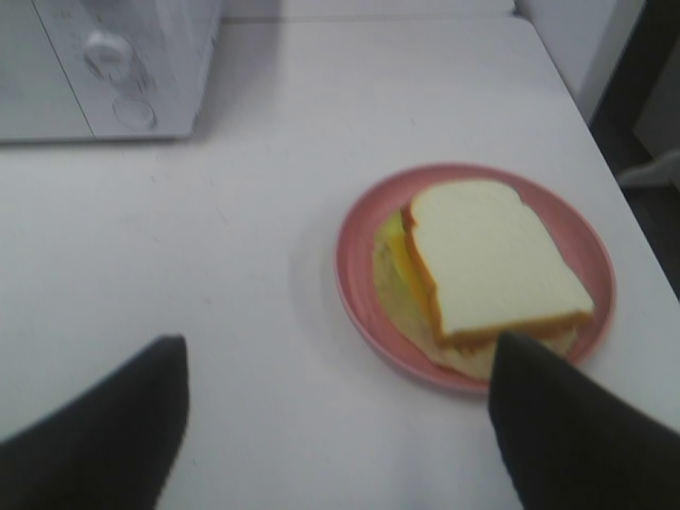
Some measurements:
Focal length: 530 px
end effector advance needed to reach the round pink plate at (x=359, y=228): 12.2 inches
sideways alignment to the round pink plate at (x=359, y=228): 0.9 inches right
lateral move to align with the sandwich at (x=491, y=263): 4.4 inches right
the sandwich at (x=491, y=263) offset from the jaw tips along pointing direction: 9.4 inches
